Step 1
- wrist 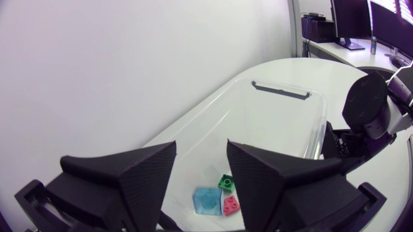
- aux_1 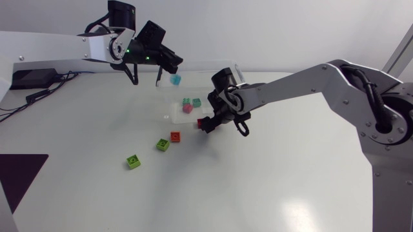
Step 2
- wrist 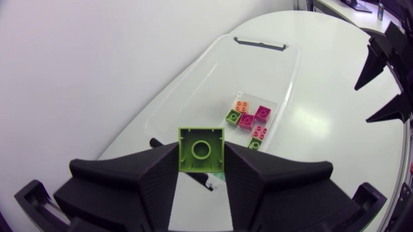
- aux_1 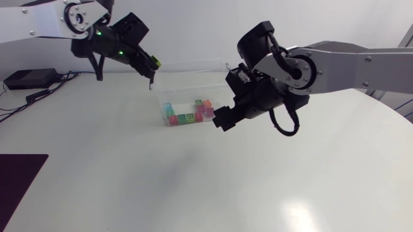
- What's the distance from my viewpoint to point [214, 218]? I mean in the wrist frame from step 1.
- I'd say 25.4 centimetres.
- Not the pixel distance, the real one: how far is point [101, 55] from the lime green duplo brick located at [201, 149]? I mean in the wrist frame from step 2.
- That's roughly 44.0 centimetres.
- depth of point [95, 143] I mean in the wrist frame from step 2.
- Point [95, 143] sits about 45.3 centimetres away.
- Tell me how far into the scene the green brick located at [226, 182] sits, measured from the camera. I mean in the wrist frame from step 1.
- Looks like 29.6 centimetres.
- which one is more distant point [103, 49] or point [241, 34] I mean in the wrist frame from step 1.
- Point [241, 34] is more distant.
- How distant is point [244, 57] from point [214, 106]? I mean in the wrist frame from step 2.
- approx 14.0 centimetres
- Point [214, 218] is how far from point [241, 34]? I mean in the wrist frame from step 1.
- approx 76.2 centimetres
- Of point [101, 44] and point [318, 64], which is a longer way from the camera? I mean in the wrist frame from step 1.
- It would be point [318, 64].
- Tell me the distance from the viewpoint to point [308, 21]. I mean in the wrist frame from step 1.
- It's 85.7 centimetres away.
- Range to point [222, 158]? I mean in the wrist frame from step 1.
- It's about 31.8 centimetres away.
